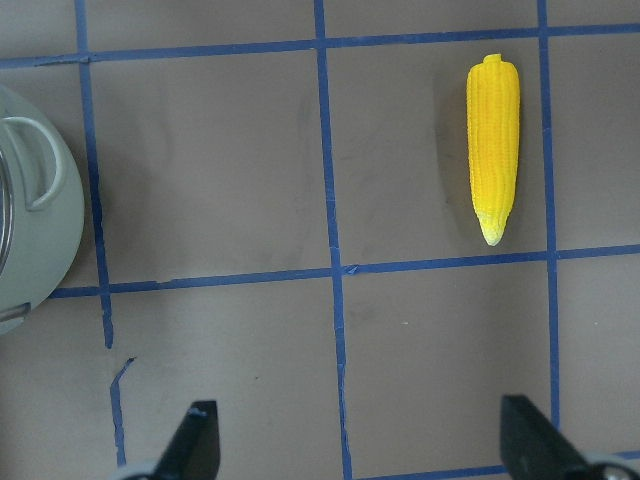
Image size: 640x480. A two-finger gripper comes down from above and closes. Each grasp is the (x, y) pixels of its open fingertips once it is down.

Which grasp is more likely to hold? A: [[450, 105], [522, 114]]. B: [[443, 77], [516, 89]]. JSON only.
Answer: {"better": "A", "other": "off_balance"}

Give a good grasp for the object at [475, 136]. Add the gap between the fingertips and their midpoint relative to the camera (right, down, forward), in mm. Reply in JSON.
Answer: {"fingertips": [[455, 154], [519, 152]], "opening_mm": 68, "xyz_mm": [171, -91, 478]}

